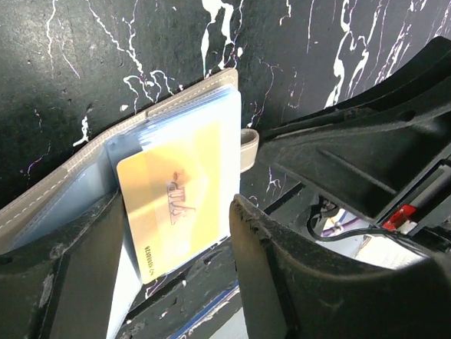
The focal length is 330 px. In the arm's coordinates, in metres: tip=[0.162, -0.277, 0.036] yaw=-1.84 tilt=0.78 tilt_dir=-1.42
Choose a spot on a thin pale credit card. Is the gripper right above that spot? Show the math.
Thin pale credit card: at (168, 175)
Where the gripper would land: (161, 188)
Offset right in the image ≈ 0.003 m
Offset up in the image ≈ 0.006 m
Image right, in the arm's axes = (cos(yaw), sin(yaw)) = (cos(-1.84), sin(-1.84)) = (-0.266, -0.964)
Image up, in the arm's axes = (-sin(yaw), cos(yaw)) = (0.964, -0.266)
Move = offset right * image right + offset up * image up = 0.003 * (-0.266, -0.964) + 0.006 * (0.964, -0.266) = (0.005, -0.004) m
Goal = tip + move = (0.162, -0.277) + (0.005, -0.004) = (0.167, -0.281) m
Length of the move = sqrt(0.005^2 + (-0.004)^2) = 0.006 m
Lined up (within 0.02 m)? 0.006 < 0.02, so yes
